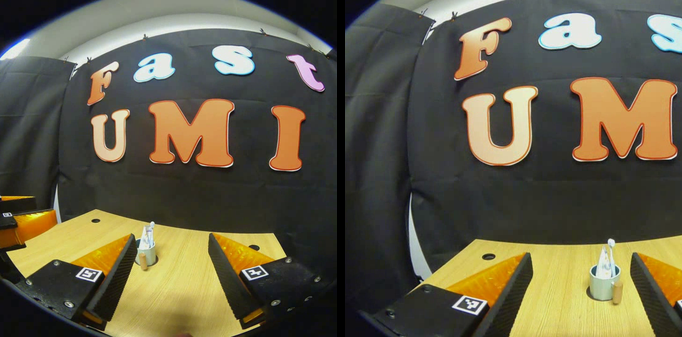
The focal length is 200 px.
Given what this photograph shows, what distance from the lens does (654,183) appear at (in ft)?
1.82

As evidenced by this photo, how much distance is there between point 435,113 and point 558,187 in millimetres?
640

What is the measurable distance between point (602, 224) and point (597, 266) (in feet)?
0.90

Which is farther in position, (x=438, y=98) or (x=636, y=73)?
(x=438, y=98)

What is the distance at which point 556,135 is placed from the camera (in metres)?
0.65

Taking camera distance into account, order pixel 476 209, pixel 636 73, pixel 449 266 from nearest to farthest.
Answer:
1. pixel 636 73
2. pixel 449 266
3. pixel 476 209

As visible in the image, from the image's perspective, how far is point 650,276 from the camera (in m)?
0.09

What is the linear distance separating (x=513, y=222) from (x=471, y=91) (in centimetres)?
62.1

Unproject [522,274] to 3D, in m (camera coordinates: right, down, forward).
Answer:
(0.000, 0.087, 0.127)

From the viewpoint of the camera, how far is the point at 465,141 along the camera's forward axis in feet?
2.59

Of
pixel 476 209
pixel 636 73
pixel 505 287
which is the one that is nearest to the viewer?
pixel 505 287

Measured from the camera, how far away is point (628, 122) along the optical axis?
0.55m

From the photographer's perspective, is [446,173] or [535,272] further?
[446,173]

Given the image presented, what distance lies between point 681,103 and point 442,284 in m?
1.12

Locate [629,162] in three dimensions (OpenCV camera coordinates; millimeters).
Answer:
(385, -24, 576)

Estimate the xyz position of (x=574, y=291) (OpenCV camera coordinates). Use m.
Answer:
(0.141, 0.411, 0.455)

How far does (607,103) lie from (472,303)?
0.67 m

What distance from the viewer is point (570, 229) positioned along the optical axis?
2.306 feet

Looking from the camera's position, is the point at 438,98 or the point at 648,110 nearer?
the point at 648,110

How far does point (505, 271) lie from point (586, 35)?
2.659 feet

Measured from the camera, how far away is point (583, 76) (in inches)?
22.82

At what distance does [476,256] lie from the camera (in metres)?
0.76

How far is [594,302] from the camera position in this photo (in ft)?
1.25
